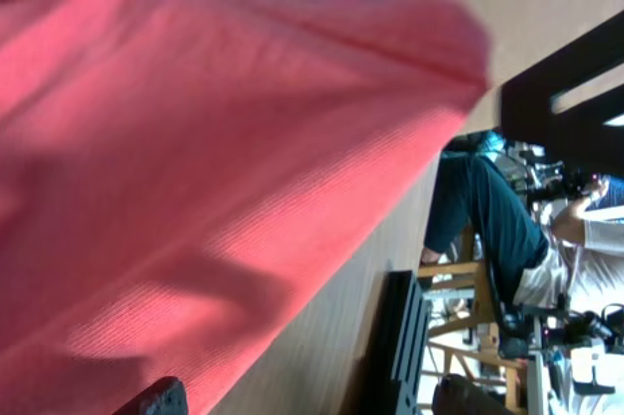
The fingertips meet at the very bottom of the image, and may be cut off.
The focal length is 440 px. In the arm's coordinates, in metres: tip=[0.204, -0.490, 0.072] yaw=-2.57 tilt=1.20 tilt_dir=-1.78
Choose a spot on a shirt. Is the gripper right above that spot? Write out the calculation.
Shirt: at (80, 161)
Where the gripper would land: (86, 385)
Error right in the image ~ -0.024 m
Error up in the image ~ 0.059 m
Image right, in the arm's axes = (cos(yaw), sin(yaw)) = (cos(-2.57), sin(-2.57)) = (-0.841, -0.541)
Image up, in the arm's axes = (-sin(yaw), cos(yaw)) = (0.541, -0.841)
Move = error right * image right + error up * image up = -0.024 * (-0.841, -0.541) + 0.059 * (0.541, -0.841) = (0.052, -0.037) m
Target = tip + move = (0.204, -0.490) + (0.052, -0.037) = (0.256, -0.527) m
Distance to move = sqrt(0.052**2 + (-0.037)**2) = 0.064 m
Lined up (within 0.02 m)? 0.064 >= 0.02, so no
